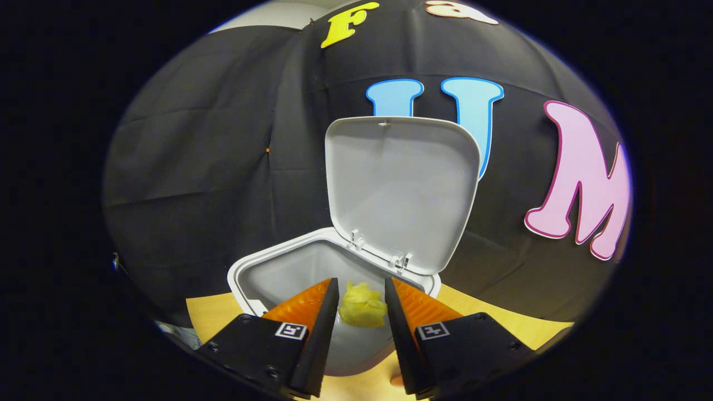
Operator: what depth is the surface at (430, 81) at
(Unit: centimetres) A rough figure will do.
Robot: 33
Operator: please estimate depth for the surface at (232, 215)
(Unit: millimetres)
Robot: 552
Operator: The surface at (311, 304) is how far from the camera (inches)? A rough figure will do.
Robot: 4
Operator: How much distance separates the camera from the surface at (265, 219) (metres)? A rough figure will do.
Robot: 0.64
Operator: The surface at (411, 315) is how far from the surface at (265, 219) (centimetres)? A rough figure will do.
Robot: 69
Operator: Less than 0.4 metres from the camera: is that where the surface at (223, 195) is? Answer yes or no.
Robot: no
